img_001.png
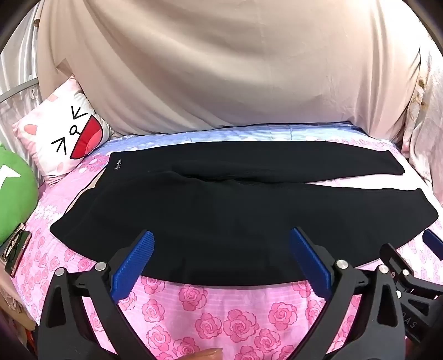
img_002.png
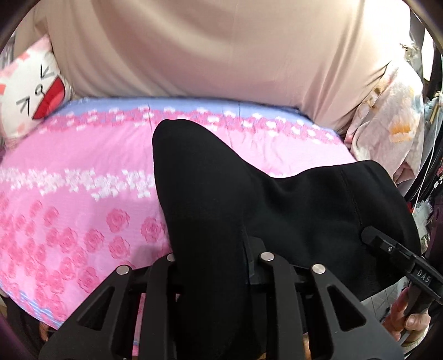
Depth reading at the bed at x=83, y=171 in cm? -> approximately 25.1 cm
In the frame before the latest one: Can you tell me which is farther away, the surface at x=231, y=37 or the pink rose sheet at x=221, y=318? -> the surface at x=231, y=37
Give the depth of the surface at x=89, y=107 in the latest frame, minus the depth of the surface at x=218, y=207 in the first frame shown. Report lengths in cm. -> 17.1 cm
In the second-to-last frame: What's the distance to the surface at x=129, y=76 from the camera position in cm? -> approximately 40.1 cm
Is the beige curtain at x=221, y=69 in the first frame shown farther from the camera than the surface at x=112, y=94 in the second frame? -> no
